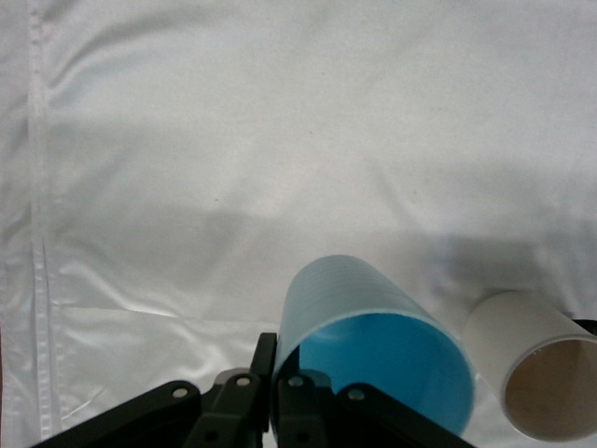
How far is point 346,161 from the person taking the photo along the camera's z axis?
311mm

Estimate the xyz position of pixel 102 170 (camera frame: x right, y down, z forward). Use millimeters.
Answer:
(-178, -51, 320)

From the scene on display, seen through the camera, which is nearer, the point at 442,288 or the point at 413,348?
the point at 413,348

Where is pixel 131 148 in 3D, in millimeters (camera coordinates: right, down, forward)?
(-149, -69, 314)

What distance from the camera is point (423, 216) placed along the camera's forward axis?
0.321m

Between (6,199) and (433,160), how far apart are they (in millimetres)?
386

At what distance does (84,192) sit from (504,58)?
1.232ft

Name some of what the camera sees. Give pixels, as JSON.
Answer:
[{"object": "blue cup", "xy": [373, 316]}]

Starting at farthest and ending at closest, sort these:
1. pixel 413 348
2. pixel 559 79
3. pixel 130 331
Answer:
1. pixel 130 331
2. pixel 559 79
3. pixel 413 348

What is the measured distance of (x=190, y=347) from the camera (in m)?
0.363

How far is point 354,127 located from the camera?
30.4 centimetres

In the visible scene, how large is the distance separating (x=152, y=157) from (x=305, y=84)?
14.6 centimetres

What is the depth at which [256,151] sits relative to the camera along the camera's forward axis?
312 mm

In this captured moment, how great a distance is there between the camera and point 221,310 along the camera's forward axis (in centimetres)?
35.1

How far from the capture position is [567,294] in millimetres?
335

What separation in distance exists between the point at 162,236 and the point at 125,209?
0.041m

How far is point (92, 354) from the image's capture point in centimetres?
36.9

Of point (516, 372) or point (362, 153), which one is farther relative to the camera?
point (516, 372)
